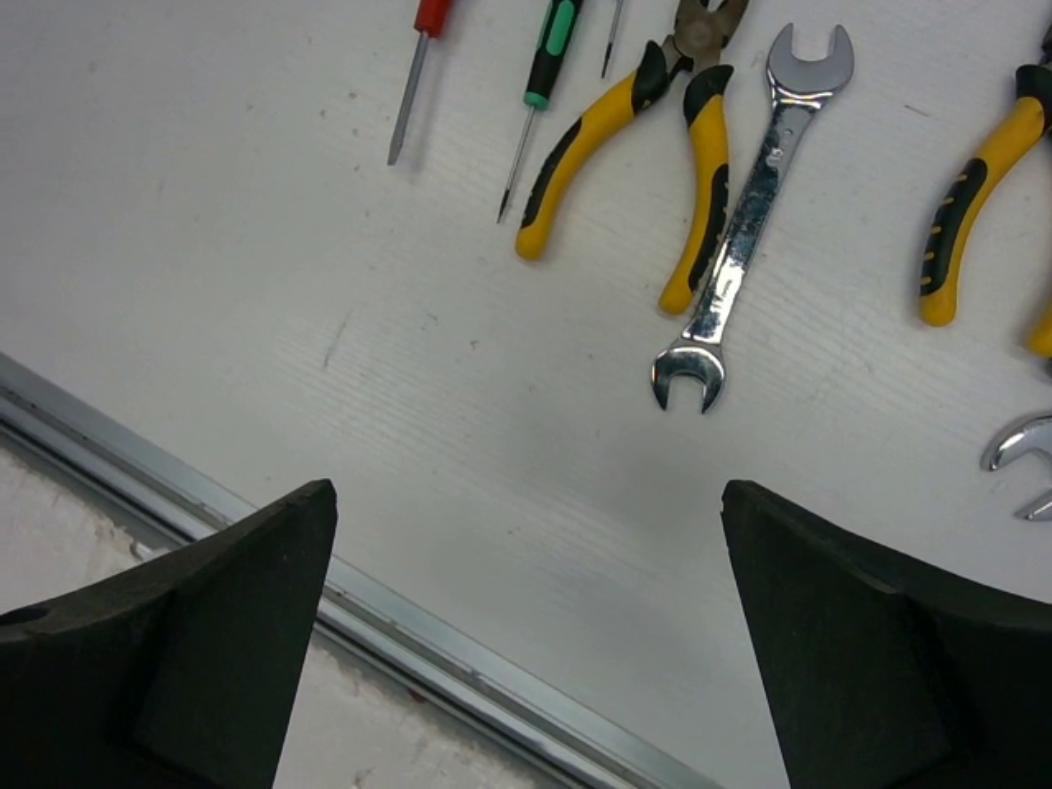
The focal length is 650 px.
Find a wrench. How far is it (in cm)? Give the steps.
Pixel: (755, 198)
Endpoints: (682, 377), (811, 62)
Span in the image = √((811 − 682)² + (377 − 62)²) = 340 px
Actual span ≈ 13.0 cm
Distance from the camera = focal length × actual span ÷ span in the image = 650 × 13.0 ÷ 340 = 24.9 cm
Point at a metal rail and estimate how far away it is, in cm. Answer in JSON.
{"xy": [413, 632], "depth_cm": 28.8}
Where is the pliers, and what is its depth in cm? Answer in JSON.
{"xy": [707, 135], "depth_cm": 24.3}
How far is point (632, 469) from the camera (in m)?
0.265
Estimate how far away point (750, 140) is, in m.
0.252
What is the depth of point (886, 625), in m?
0.080
